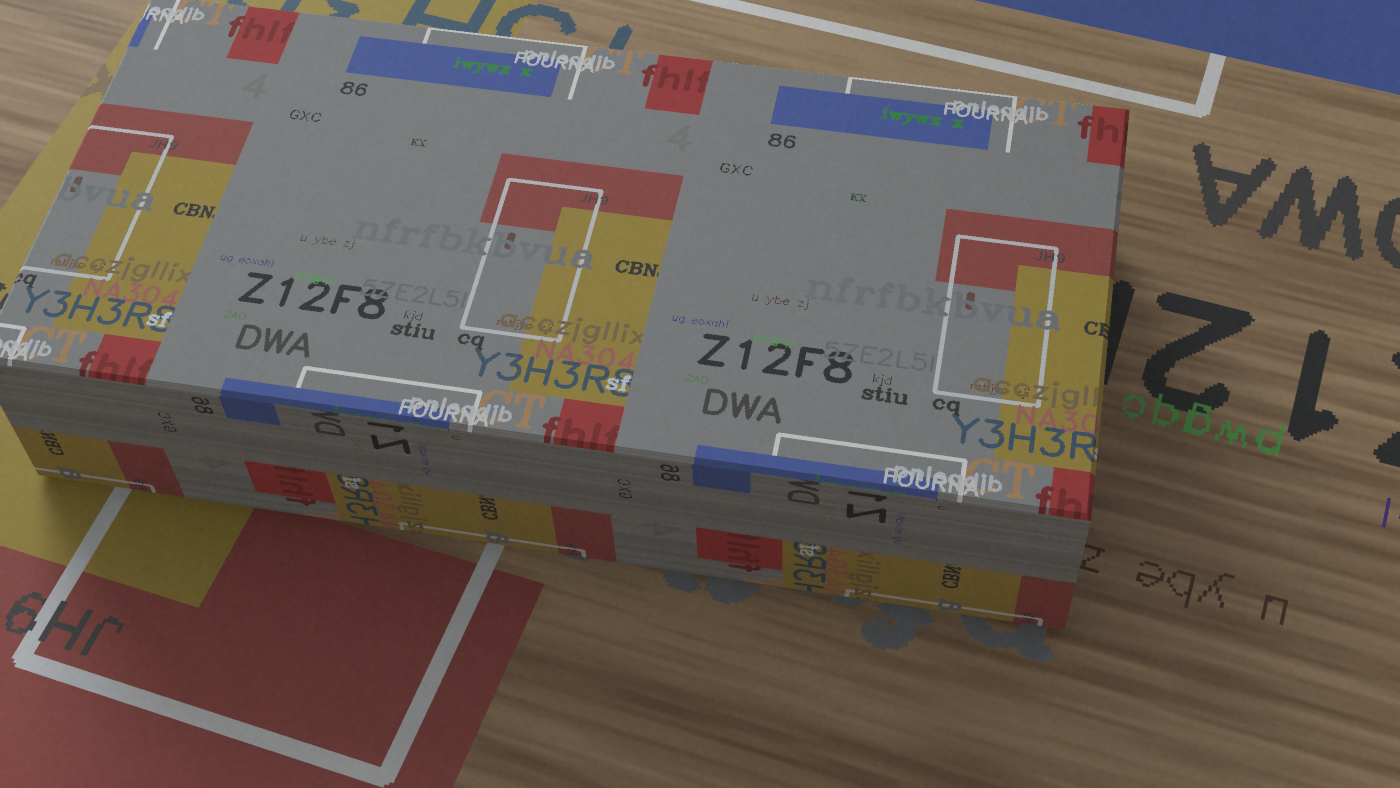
the box at x=584, y=304 depth: 33.1 cm.
the spot at x=421, y=90 depth: 35.9 cm.
the spot at x=701, y=46 depth: 41.2 cm.
the spot at x=306, y=107 depth: 35.7 cm.
the spot at x=292, y=35 depth: 36.7 cm.
the spot at x=514, y=253 depth: 33.7 cm.
depth at the spot at x=236, y=273: 33.6 cm.
